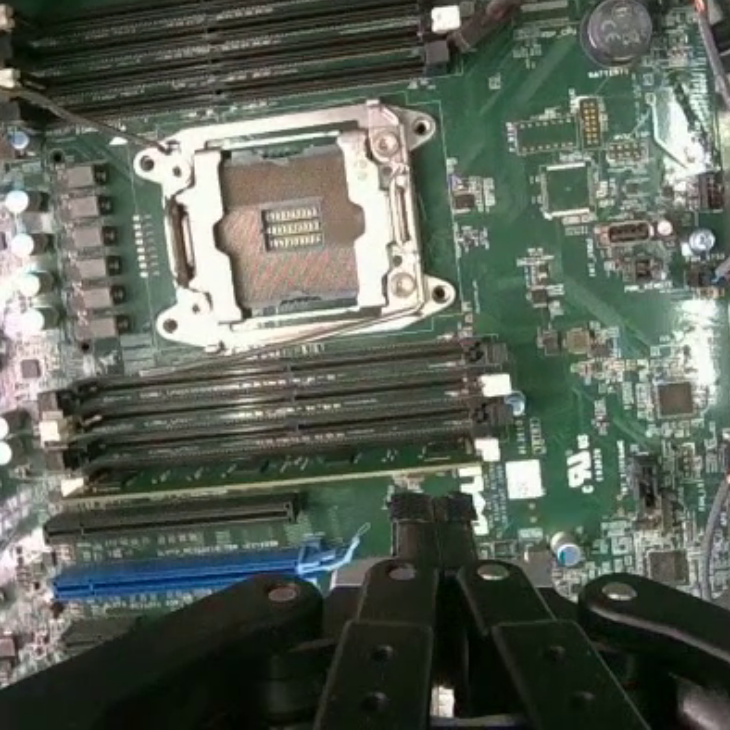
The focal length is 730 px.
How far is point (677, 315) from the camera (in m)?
0.242
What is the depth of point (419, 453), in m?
0.242
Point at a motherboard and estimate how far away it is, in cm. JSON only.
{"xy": [317, 262], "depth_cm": 24.6}
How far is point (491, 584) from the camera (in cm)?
10.8
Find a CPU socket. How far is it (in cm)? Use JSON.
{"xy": [293, 221], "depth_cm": 24.6}
